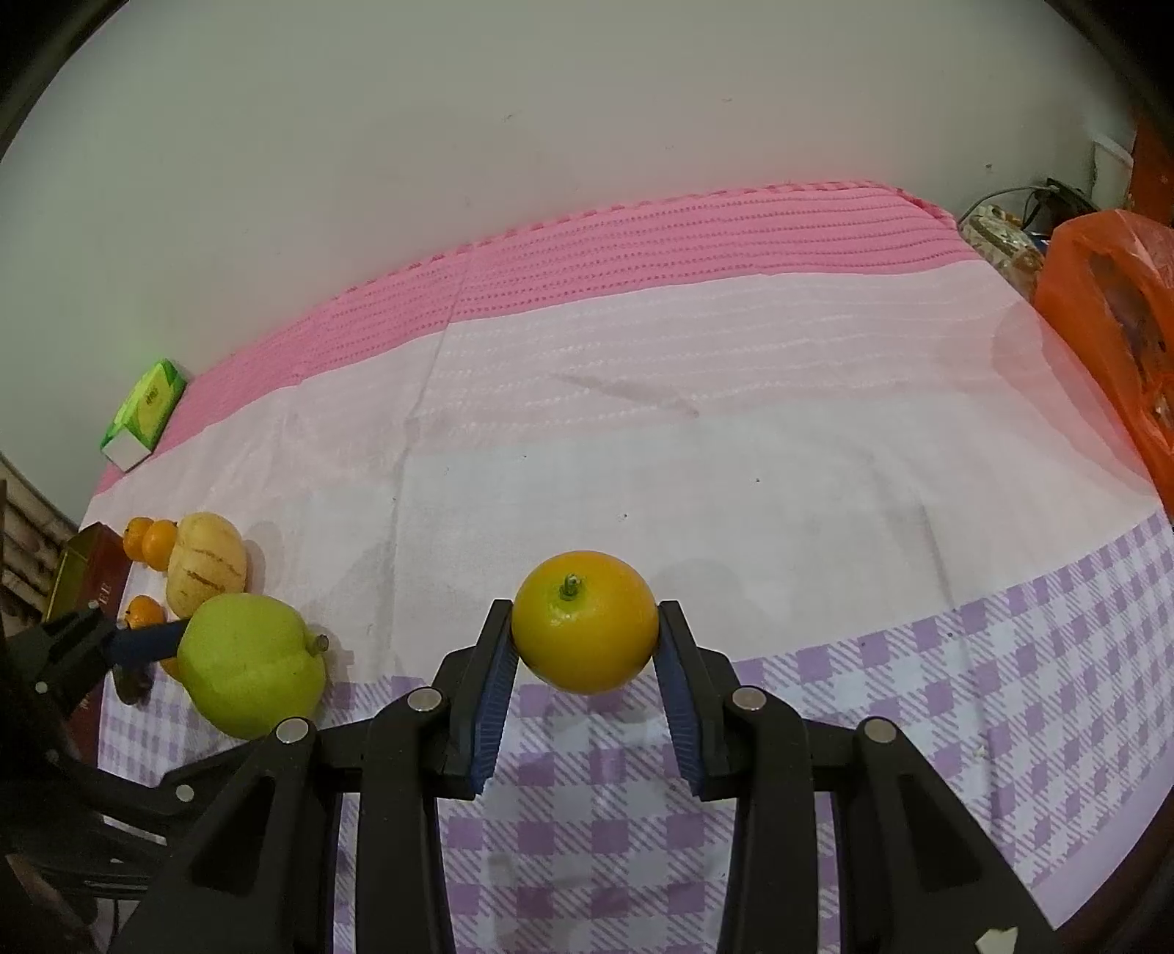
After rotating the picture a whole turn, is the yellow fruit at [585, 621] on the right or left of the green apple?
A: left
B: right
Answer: B
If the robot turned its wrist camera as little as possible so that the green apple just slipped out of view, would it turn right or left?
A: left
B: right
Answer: B
